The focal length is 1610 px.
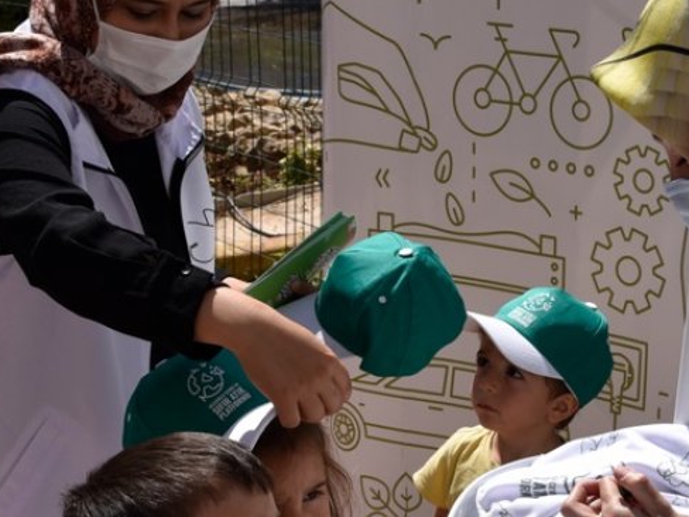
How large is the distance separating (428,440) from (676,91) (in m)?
2.65

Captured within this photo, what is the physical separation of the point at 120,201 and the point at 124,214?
21mm

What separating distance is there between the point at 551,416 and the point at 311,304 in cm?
141

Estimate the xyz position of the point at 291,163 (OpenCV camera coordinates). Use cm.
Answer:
(-23, -41, 700)

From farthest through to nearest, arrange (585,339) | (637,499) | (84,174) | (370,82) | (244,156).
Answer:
1. (244,156)
2. (370,82)
3. (585,339)
4. (84,174)
5. (637,499)

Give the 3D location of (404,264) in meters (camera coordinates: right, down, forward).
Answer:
(0.07, 0.01, 1.98)

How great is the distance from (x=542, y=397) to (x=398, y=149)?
924mm

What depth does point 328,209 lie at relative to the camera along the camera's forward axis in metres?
4.25

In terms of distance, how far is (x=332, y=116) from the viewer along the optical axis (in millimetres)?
4067

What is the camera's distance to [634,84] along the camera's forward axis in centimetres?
162

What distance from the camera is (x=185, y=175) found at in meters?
2.67

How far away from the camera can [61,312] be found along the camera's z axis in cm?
246

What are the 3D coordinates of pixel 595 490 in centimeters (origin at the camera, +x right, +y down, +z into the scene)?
(31, 28, 194)

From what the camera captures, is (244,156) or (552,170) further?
(244,156)

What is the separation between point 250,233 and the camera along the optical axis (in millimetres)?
6592

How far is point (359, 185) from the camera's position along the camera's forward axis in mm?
4078

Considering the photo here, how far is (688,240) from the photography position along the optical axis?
3.66 meters

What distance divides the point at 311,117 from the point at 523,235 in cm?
347

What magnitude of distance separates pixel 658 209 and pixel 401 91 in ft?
2.32

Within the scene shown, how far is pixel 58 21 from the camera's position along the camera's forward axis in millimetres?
2565

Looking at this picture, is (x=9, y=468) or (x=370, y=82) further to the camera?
(x=370, y=82)

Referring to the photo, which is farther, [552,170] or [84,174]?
[552,170]

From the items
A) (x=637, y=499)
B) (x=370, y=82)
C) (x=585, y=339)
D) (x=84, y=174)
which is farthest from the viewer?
(x=370, y=82)
